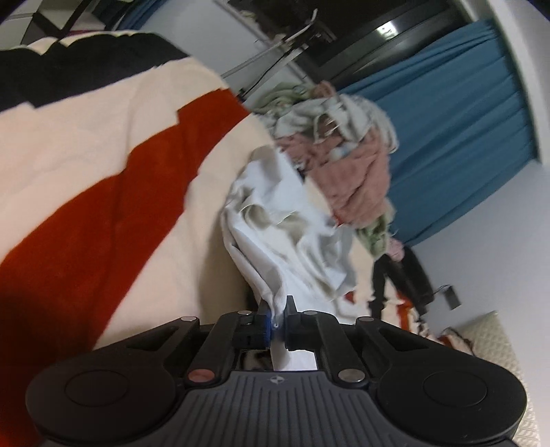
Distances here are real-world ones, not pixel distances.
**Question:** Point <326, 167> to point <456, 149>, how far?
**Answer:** About 125.0 cm

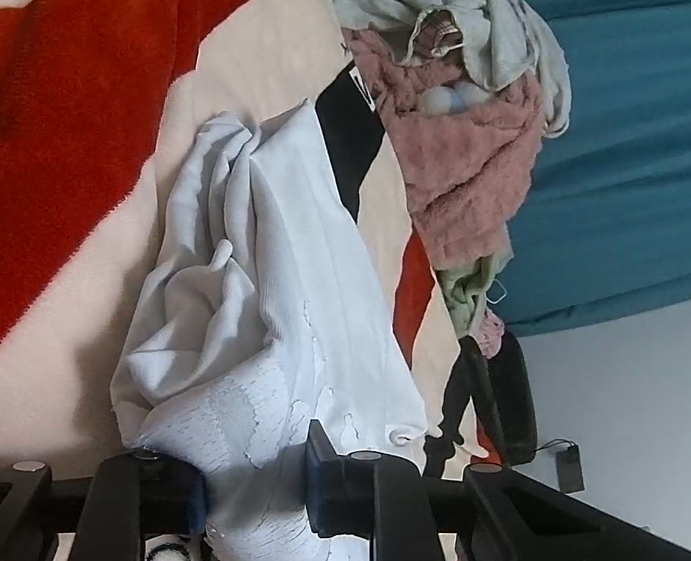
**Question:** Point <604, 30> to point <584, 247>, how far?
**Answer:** About 81.3 cm

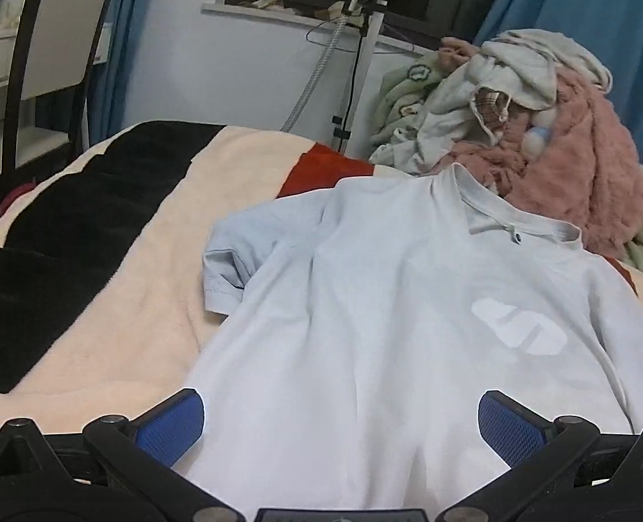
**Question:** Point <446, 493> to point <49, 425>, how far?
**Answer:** About 19.9 cm

